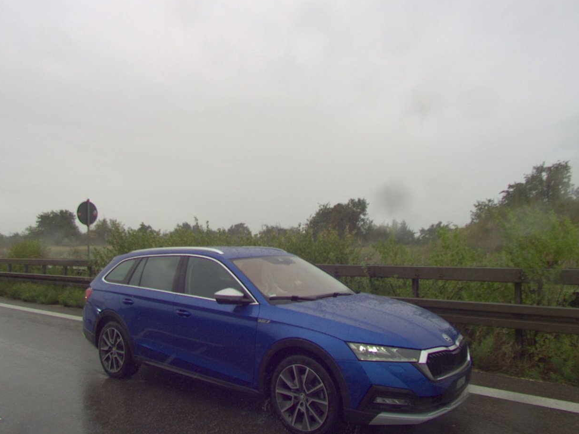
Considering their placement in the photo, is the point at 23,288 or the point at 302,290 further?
the point at 23,288

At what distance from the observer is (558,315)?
19.0 feet

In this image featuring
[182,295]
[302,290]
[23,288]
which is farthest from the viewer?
[23,288]

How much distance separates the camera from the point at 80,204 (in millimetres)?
14315

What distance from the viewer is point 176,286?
5165 millimetres

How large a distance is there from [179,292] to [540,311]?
14.0ft

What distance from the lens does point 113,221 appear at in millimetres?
11531

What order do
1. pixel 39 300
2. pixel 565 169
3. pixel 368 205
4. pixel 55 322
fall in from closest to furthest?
pixel 55 322, pixel 39 300, pixel 565 169, pixel 368 205

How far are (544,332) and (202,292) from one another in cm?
427

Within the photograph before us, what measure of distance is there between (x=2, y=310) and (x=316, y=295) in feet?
33.9

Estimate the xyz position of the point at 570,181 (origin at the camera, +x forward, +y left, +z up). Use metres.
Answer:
(65.98, -36.69, 4.41)

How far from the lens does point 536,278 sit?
239 inches

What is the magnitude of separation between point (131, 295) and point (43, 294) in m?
9.46

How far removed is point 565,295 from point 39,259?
15.2 m

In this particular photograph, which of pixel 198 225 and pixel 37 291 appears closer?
pixel 198 225

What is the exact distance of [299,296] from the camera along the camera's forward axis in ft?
14.3

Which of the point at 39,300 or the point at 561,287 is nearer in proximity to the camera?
the point at 561,287

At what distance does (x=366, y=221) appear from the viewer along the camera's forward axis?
3146 inches

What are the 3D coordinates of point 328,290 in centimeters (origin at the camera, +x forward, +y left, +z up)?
(531, -43, -80)

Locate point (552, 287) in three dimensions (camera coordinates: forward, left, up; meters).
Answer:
(6.20, -3.28, -0.87)

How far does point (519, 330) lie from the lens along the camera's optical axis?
20.6 feet

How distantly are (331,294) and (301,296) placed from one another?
1.64ft

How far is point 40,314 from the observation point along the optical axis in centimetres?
1056
